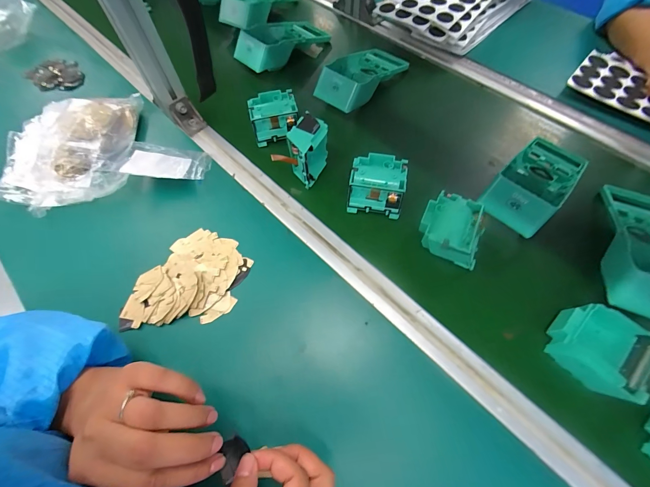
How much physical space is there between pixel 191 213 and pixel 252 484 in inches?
13.86

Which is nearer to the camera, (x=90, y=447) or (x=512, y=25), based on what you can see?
(x=90, y=447)

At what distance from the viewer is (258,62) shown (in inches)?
20.86

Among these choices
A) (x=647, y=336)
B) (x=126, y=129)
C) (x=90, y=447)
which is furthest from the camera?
(x=126, y=129)

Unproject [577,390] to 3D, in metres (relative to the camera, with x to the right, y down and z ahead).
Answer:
(0.272, 0.158, 0.323)

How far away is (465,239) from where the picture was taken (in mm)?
354

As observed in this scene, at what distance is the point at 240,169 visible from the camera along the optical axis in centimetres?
45.5

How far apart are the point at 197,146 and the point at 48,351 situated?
33.4cm

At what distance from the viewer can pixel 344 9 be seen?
2.163 feet

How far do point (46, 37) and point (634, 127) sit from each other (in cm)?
112.7

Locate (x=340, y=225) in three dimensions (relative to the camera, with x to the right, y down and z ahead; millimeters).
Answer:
(22, -26, 427)

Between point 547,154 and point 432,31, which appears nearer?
point 547,154

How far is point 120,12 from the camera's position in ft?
1.229

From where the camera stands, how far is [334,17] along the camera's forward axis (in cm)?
67.5

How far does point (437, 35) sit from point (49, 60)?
0.751 m

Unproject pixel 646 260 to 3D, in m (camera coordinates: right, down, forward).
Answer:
(0.388, 0.020, 0.362)

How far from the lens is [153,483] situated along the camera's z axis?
7.65 inches

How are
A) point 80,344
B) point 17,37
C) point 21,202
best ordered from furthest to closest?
1. point 17,37
2. point 21,202
3. point 80,344

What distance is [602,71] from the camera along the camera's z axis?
50.9 centimetres

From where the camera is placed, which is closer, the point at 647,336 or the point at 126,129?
the point at 647,336

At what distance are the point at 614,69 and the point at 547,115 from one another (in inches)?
5.86

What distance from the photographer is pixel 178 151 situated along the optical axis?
457 millimetres

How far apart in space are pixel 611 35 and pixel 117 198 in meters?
0.925
